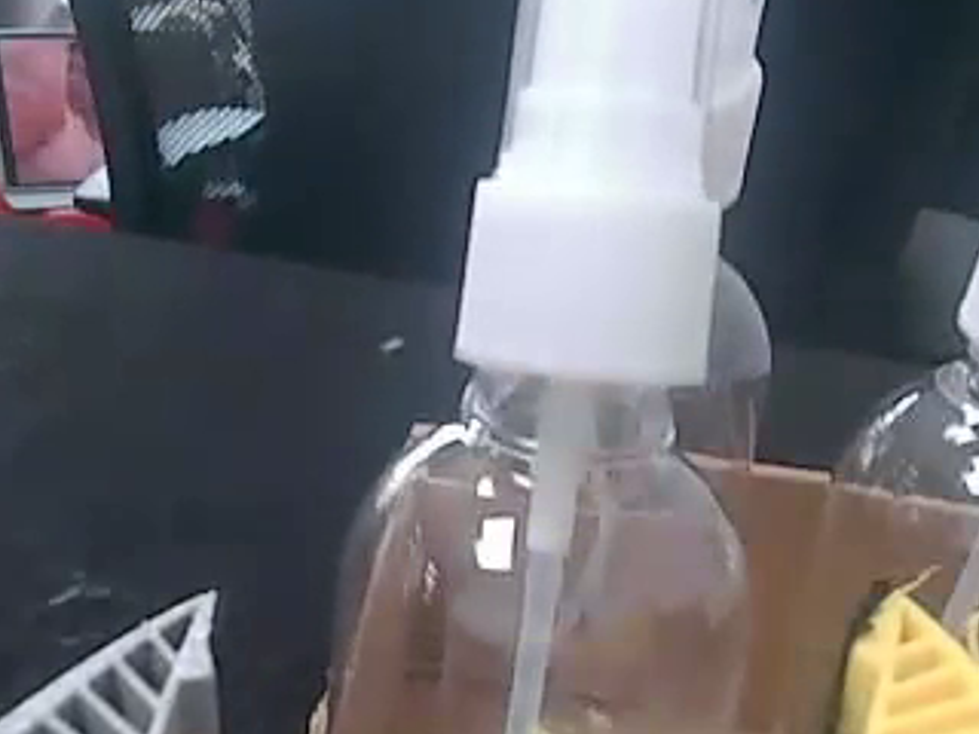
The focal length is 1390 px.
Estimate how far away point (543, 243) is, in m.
0.13
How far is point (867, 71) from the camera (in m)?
0.62
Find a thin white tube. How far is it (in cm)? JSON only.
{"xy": [564, 405], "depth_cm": 13.3}
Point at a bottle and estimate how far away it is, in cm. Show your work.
Position in the image: (543, 567)
Endpoints: (370, 500), (738, 545)
Apparent size = √((738 - 370)² + (545 - 500)²) = 371 px
Actual size ≈ 3.9 cm
Depth = focal length × actual size / apparent size = 1390 × 3.9 / 371 = 14.6 cm
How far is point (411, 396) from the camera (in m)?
0.39
